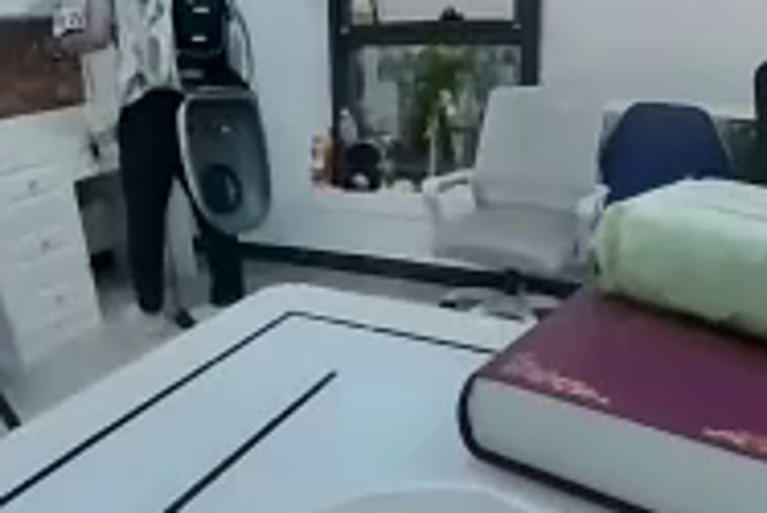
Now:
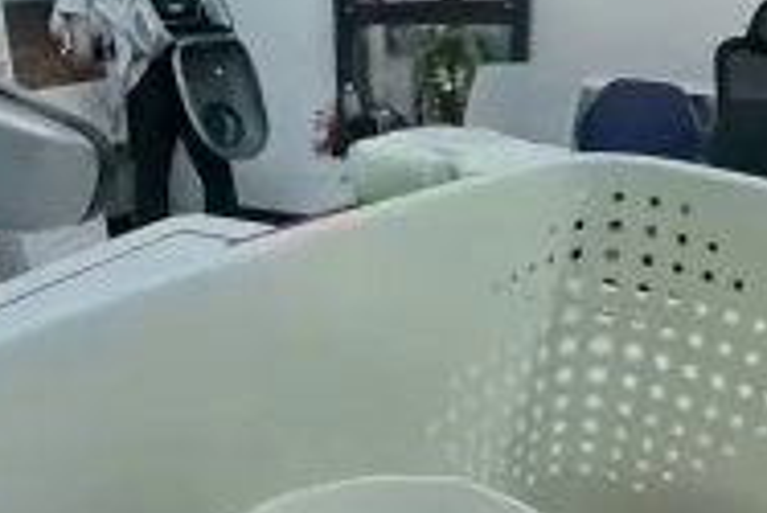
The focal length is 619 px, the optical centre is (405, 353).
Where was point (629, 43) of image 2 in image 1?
[638, 64]
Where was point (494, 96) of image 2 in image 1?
[509, 121]
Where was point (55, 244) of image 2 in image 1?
[35, 286]
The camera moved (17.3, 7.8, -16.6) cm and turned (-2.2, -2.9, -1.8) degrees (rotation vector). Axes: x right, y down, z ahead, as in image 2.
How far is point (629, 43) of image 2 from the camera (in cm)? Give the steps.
In image 1: (638, 64)
Lens distortion: too large to triangulate
Estimated depth ~ 230.6 cm
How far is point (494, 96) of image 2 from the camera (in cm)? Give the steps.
In image 1: (509, 121)
Lens distortion: too large to triangulate
Estimated depth ~ 231.3 cm
